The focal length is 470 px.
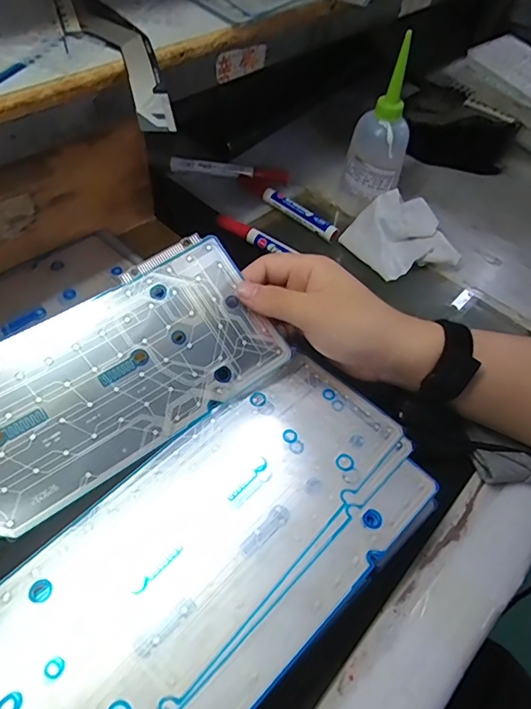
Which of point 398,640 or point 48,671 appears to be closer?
point 48,671

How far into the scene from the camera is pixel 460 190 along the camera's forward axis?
653mm

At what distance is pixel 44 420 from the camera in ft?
0.96

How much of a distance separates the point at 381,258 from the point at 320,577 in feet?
1.10

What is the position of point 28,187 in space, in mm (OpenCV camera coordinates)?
(-197, -139, 390)

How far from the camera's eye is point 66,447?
292 millimetres

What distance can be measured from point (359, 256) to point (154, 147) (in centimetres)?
28.8

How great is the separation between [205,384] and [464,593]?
0.22 m

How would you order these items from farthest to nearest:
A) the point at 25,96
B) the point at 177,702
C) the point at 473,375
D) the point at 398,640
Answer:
1. the point at 473,375
2. the point at 398,640
3. the point at 25,96
4. the point at 177,702

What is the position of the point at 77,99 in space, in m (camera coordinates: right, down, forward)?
(-0.114, -0.154, 0.284)

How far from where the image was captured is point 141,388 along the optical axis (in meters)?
0.32

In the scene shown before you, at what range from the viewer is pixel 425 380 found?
0.34m

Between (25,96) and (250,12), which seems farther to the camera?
(250,12)

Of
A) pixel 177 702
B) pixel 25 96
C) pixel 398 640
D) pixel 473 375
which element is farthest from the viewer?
pixel 473 375

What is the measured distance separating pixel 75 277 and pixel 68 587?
260 mm

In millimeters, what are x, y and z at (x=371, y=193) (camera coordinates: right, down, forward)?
(119, -180, 526)

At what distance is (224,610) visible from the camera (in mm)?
255

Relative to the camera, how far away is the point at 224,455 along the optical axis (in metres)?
0.31

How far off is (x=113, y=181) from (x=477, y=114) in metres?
0.45

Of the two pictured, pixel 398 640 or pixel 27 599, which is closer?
pixel 27 599

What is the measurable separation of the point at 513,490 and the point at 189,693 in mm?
267

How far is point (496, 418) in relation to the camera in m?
0.35

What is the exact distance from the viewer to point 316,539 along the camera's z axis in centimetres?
28.1
